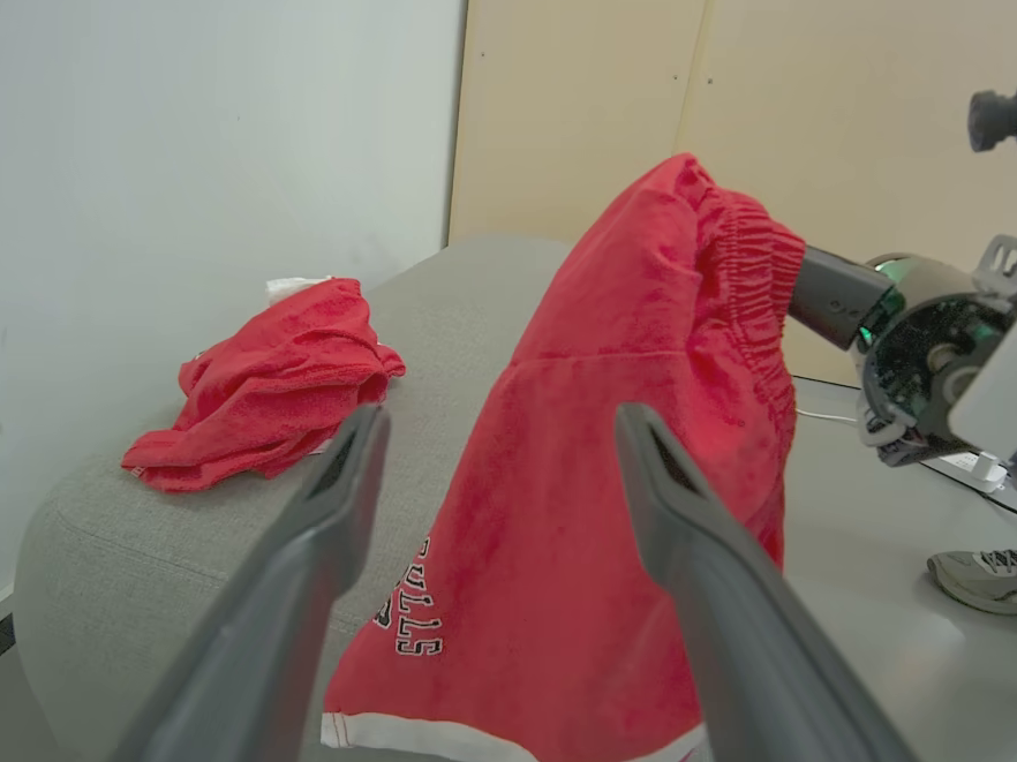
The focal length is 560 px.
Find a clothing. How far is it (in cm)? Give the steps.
Position in the image: (279, 382)
Endpoints: (142, 479), (370, 326)
Size in the image = √((370 − 142)² + (479 − 326)²) = 275 px
True size ≈ 19.2 cm
Depth = focal length × true size / size in the image = 560 × 19.2 / 275 = 39.1 cm
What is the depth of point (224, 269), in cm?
82.2
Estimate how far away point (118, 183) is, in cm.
62.7
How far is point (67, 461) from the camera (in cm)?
64.4
